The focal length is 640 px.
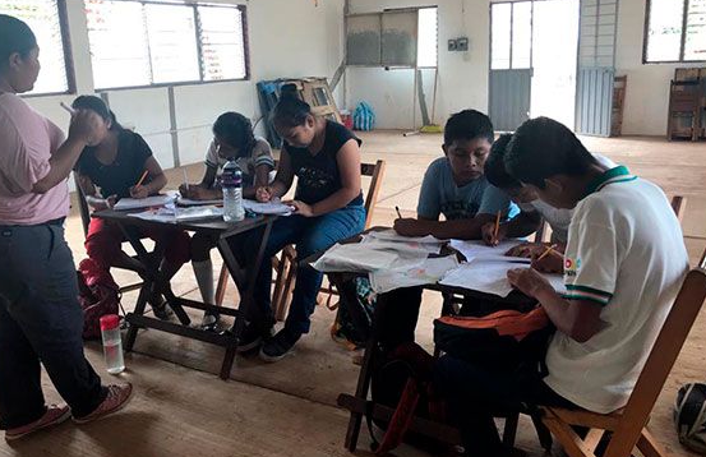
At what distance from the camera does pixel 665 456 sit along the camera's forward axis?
177cm

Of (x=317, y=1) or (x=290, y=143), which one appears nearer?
(x=290, y=143)

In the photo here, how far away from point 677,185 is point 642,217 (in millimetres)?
5225

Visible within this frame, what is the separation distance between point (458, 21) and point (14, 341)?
9263mm

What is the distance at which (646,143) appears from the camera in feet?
27.8

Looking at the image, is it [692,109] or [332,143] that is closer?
[332,143]

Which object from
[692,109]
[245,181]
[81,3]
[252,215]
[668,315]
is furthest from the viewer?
[692,109]

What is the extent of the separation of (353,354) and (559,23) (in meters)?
8.21

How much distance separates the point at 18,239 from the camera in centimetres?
194

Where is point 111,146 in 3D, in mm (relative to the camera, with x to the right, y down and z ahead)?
(-1132, -386, 3006)

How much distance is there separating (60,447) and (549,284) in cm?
166

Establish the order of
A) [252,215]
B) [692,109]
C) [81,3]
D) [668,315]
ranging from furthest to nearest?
1. [692,109]
2. [81,3]
3. [252,215]
4. [668,315]

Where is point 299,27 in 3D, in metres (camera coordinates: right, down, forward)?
(-0.83, -3.12, 9.95)

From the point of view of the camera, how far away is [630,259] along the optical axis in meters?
1.30

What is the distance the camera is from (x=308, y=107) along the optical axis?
106 inches

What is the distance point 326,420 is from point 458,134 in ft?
3.60

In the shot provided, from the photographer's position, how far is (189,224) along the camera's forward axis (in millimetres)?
2459

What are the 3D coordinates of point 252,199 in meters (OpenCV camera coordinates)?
(-0.46, -0.13, 2.91)

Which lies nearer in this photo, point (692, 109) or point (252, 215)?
point (252, 215)

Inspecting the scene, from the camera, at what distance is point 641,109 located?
30.1ft

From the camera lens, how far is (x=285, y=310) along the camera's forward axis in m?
3.21

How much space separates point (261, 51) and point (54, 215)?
7.64 metres

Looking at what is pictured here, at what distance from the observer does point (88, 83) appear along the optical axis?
672 centimetres
